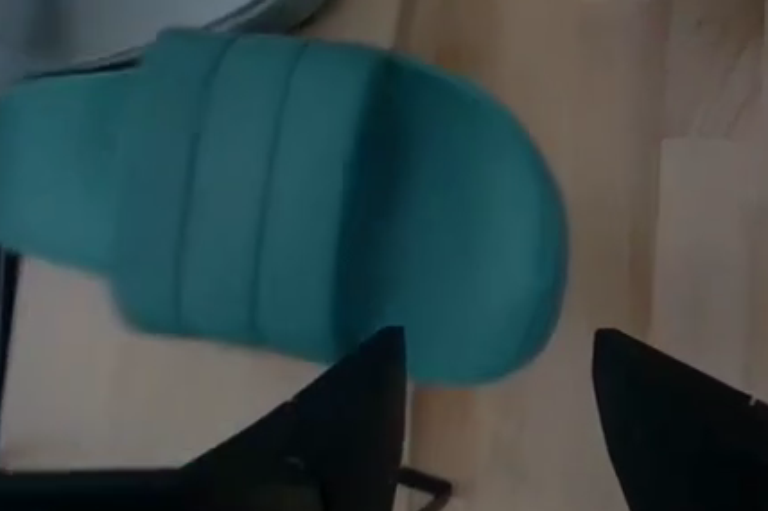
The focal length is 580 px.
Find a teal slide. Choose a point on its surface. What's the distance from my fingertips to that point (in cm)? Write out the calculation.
Where the fingertips would meet: at (501, 361), depth ≈ 11.0 cm
Teal slide: at (296, 189), depth ≈ 16.4 cm
Forward = object depth - fingertip depth = 16.4 - 11.0 = 5.4 cm
Right of the fingertips ≈ -5.3 cm
Down from the fingertips ≈ -3.9 cm
Straight-line distance = √(forward² + right² + down²) = √(5.4² + (-5.3)² + (-3.9)²) = 8.5 cm
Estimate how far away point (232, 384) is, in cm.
23.9
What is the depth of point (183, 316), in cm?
17.1
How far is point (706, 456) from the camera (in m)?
0.07
